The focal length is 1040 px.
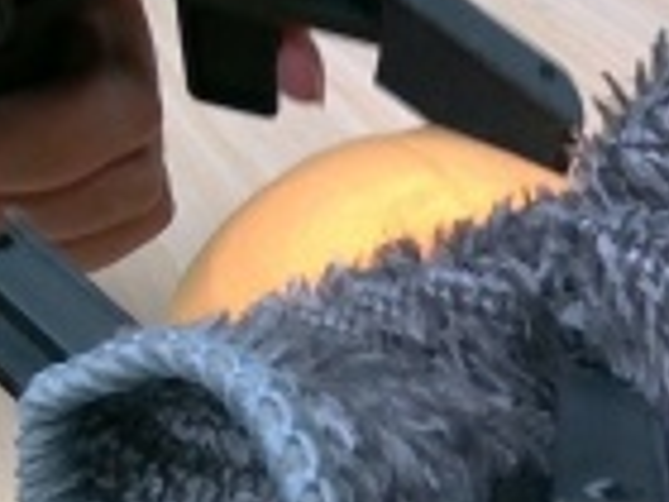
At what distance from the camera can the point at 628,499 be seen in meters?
0.07

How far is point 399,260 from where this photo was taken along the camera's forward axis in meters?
0.11

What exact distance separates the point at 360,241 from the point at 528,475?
0.05 metres

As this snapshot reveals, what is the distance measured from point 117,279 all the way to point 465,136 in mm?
187

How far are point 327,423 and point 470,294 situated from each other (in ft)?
0.07

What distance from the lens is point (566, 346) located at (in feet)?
0.30

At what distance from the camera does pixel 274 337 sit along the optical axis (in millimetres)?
99

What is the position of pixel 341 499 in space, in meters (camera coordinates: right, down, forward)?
(0.001, 0.020, 0.083)

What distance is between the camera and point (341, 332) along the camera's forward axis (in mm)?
100

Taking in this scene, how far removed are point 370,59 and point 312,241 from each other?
29.4cm

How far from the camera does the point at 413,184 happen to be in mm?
147

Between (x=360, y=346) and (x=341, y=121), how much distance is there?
29.4cm

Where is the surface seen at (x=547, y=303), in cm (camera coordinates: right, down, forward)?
(1.9, 0.5, 9.4)

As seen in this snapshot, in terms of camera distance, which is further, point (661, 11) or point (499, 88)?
point (661, 11)

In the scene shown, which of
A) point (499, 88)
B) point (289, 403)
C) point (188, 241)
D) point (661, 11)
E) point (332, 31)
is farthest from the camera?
point (661, 11)

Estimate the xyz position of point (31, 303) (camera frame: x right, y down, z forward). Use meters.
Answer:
(-0.037, 0.007, 0.142)

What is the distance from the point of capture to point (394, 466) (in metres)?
0.09

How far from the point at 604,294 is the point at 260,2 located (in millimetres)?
115

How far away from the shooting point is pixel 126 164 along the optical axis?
0.734 feet

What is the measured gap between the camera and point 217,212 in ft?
1.17

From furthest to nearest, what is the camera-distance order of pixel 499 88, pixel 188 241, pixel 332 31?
pixel 188 241 > pixel 332 31 > pixel 499 88

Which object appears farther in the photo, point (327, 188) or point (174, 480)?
point (327, 188)

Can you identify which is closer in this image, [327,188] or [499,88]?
[327,188]
